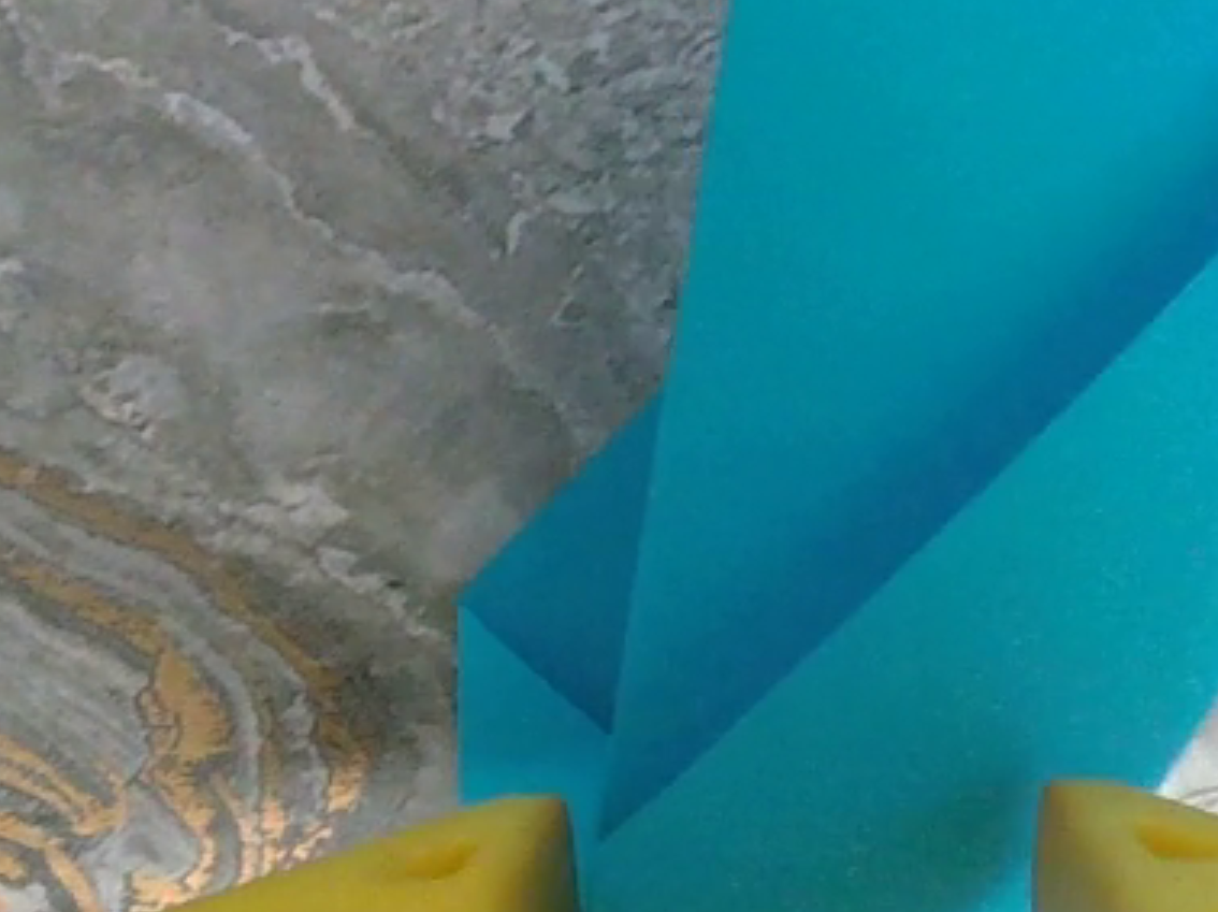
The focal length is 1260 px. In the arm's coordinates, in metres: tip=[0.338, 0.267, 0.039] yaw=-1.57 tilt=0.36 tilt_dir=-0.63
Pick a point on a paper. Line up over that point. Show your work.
Paper: at (1110, 198)
Spot straight below the gripper: (811, 851)
Error right in the image ≈ 0.023 m
Error up in the image ≈ 0.048 m
Image right, in the arm's axes = (cos(yaw), sin(yaw)) = (cos(-1.57), sin(-1.57)) = (0.001, -1.000)
Image up, in the arm's axes = (-sin(yaw), cos(yaw)) = (1.000, 0.001)
Move = error right · image right + error up · image up = 0.023 · (0.001, -1.000) + 0.048 · (1.000, 0.001) = (0.048, -0.023) m
Target = tip + move = (0.338, 0.267) + (0.048, -0.023) = (0.386, 0.244) m
Distance to move = √(0.048² + (-0.023)²) = 0.053 m
Lined up to begin with (within 0.02 m)? 0.053 ≥ 0.02, so no
